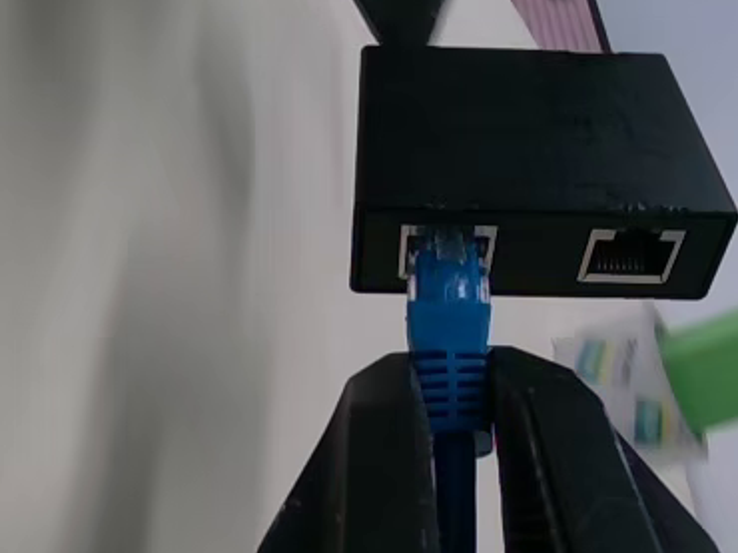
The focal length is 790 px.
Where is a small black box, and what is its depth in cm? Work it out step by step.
Pixel: (571, 156)
Edges: (358, 168), (721, 176)
Apparent span = √((721 - 358)² + (176 - 168)²) = 363 px
Physical span ≈ 5.5 cm
Depth = focal length · physical span / apparent span = 790 · 5.5 / 363 = 12.0 cm
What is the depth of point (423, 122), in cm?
12.7
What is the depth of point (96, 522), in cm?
14.5
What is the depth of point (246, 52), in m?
0.265
